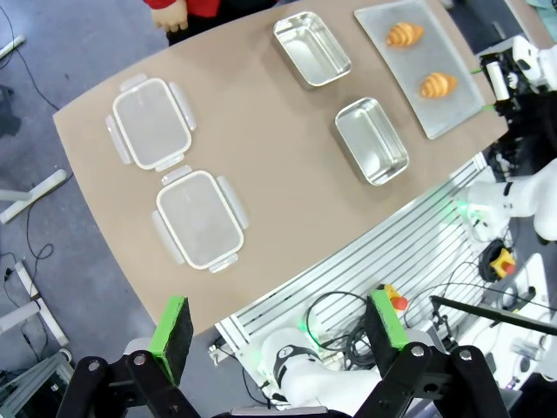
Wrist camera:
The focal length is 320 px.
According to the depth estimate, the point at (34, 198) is 119.2 cm from the camera.
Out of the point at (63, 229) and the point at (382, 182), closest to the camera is the point at (382, 182).
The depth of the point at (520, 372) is 99.2 cm.
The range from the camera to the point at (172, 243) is 63.1 cm.
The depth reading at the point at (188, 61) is 63.7 cm.
